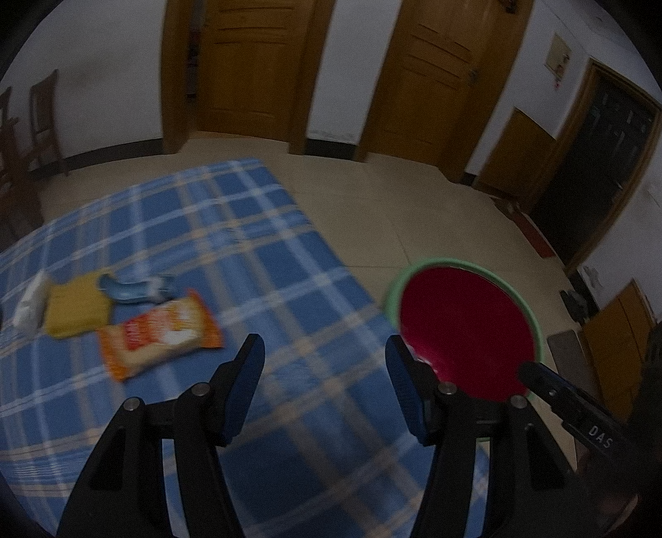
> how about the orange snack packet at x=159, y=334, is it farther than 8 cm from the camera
Yes.
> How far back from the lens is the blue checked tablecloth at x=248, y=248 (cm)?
Somewhere near 23.6 cm.
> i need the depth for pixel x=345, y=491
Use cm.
Approximately 12.1 cm.
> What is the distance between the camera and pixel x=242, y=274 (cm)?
I'd estimate 21.5 cm.
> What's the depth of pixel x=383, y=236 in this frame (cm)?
Somewhere near 118.8 cm.
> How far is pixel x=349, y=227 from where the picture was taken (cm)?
Pixel x=349, y=227 sits about 118.1 cm away.
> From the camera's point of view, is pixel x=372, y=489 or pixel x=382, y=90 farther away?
I think pixel x=382, y=90.
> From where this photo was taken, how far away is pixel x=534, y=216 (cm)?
Its depth is about 198.2 cm.
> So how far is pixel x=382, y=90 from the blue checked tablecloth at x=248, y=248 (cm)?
158.6 cm or so.
